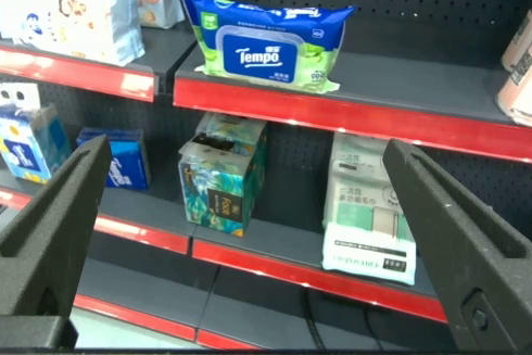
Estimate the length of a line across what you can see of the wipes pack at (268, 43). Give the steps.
Actual size ≈ 18.2 cm
Edge pixels: (196, 37), (339, 50)
Size in pixels = √((339 - 196)² + (50 - 37)²) = 144 px
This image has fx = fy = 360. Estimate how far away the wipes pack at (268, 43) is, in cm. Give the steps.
Distance from the camera = focal length × actual size / size in pixels = 360 × 18.2 / 144 = 45.5 cm
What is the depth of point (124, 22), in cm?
49.6
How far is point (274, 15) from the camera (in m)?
0.419
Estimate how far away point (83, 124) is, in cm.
102.9
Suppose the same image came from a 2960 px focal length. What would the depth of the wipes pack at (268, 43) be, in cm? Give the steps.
Distance from the camera = focal length × actual size / size in pixels = 2960 × 18.2 / 144 = 374.1 cm
